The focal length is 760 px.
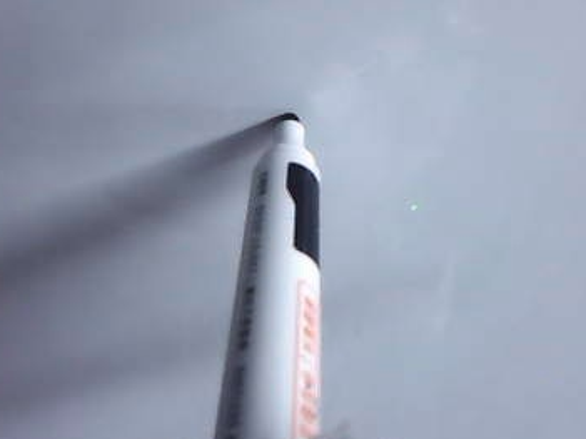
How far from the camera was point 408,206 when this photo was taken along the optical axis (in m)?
0.19

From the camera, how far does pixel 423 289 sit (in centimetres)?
20.1

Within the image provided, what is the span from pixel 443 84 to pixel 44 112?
10.3 cm

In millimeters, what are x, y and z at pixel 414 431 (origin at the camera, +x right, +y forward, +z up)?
(36, 227, -62)

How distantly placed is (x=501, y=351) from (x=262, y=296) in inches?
4.49

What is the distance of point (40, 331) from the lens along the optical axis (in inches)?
9.44

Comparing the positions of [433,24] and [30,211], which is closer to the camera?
[433,24]

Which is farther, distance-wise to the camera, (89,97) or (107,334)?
(107,334)

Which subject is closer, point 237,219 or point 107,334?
point 237,219

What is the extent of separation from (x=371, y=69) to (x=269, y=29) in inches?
1.01

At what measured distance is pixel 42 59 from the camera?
7.57 inches

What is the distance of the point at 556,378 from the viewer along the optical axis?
0.674 ft

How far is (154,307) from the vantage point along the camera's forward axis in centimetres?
22.5

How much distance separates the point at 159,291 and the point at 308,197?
101mm

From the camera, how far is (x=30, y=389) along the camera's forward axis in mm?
254

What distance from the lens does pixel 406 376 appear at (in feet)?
0.71

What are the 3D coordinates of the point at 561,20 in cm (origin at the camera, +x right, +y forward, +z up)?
(5.8, 15.9, 4.3)

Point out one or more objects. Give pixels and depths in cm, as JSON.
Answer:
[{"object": "whiteboard", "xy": [541, 20], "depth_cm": 16.0}]
